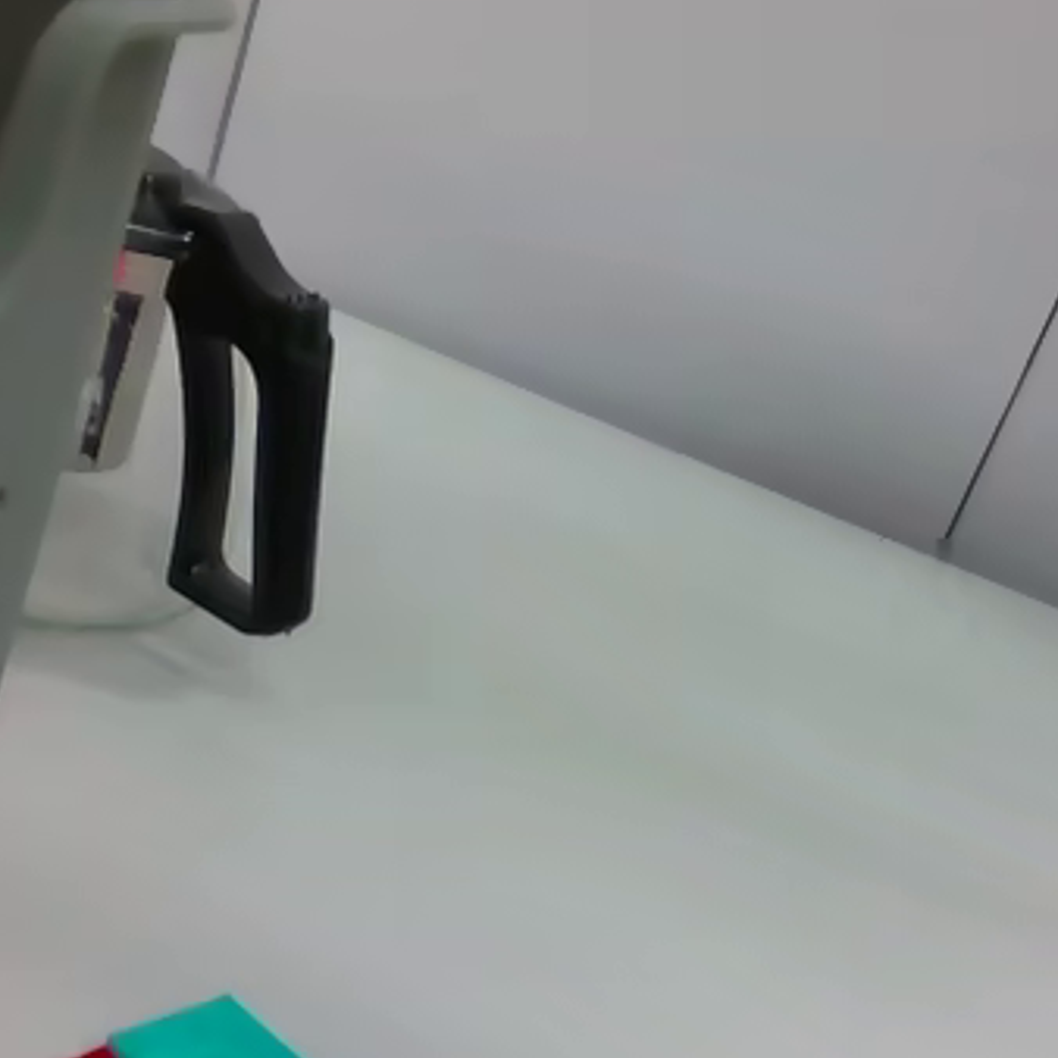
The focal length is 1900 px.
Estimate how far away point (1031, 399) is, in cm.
84.6
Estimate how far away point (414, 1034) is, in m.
0.413
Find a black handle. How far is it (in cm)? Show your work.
Location: (236, 298)
Edges: (238, 207), (258, 633)
Apparent size = sqrt((258 - 238)^2 + (633 - 207)^2) = 426 px
Actual size ≈ 11.0 cm
Distance = focal length * actual size / apparent size = 1900 * 11.0 / 426 = 49.1 cm
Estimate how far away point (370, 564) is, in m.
0.645
